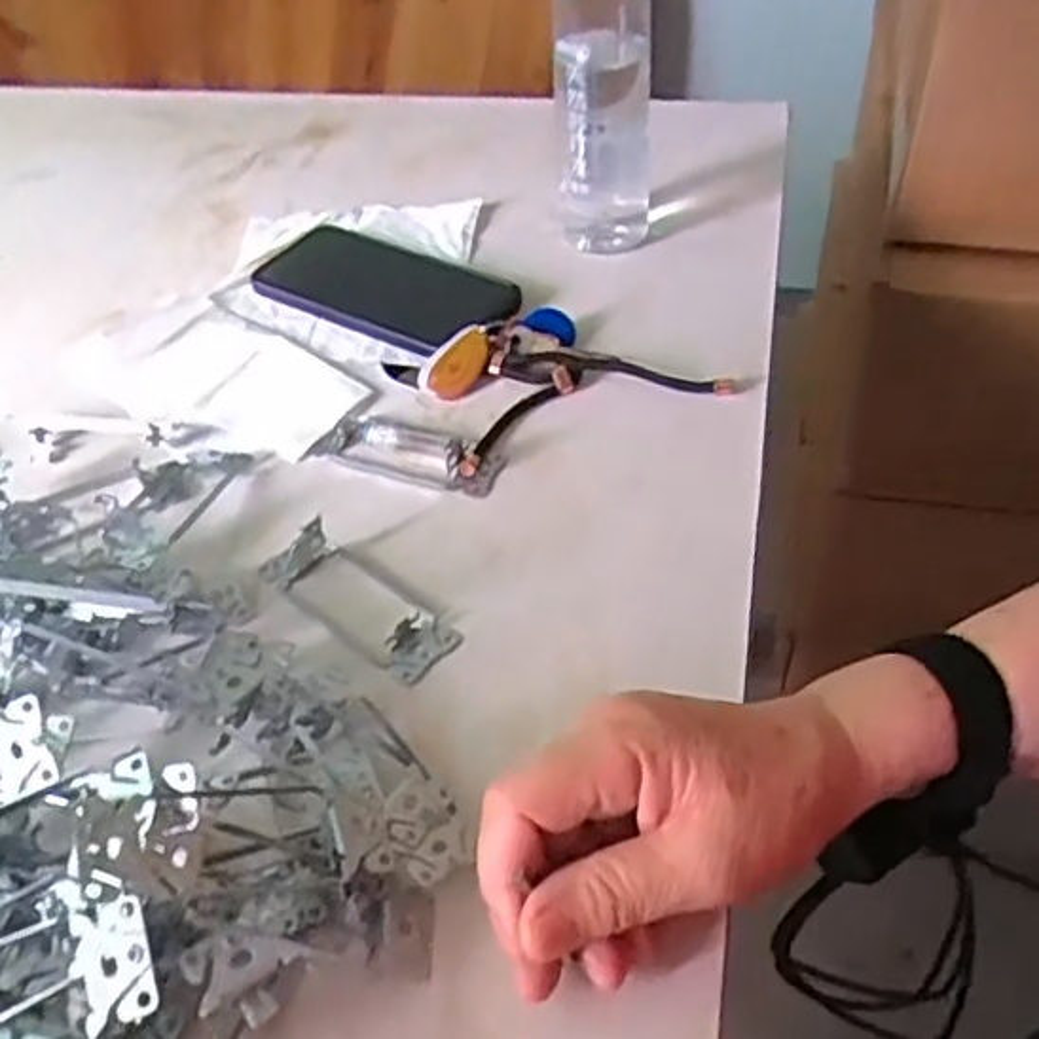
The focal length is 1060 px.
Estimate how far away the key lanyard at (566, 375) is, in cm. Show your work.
Endpoints: (458, 474), (739, 384)
Real size ≈ 16.3 cm
Size in pixels = sqrt((739 - 458)^2 + (474 - 384)^2) = 295 px
Depth = focal length * real size / size in pixels = 1060 * 16.3 / 295 = 58.6 cm
